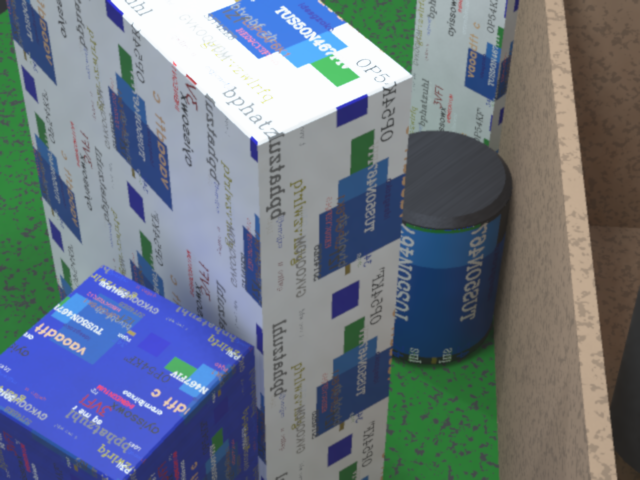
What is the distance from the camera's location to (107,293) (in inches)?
19.75

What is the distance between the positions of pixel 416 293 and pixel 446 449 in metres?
0.082

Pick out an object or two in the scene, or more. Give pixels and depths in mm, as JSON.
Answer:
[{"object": "can", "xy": [449, 246], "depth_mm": 659}]

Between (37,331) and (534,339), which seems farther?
(534,339)

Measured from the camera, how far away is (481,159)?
68.1cm

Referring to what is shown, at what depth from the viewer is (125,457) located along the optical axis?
17.64 inches

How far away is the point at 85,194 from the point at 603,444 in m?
0.266

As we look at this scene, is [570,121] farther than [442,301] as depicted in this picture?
No

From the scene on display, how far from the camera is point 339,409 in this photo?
1.769ft

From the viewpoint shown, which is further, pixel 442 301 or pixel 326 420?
pixel 442 301

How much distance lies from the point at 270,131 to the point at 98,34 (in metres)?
0.105

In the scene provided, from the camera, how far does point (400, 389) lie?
715 millimetres

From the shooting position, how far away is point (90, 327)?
1.605ft

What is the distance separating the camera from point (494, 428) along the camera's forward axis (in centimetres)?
69.7

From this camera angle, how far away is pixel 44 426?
17.99 inches

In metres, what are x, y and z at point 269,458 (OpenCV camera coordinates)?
(-0.020, 0.086, 0.529)

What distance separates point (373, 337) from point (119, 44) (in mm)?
149

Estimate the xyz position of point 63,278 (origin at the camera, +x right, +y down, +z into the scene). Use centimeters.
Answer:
(-12.9, 1.9, 67.1)
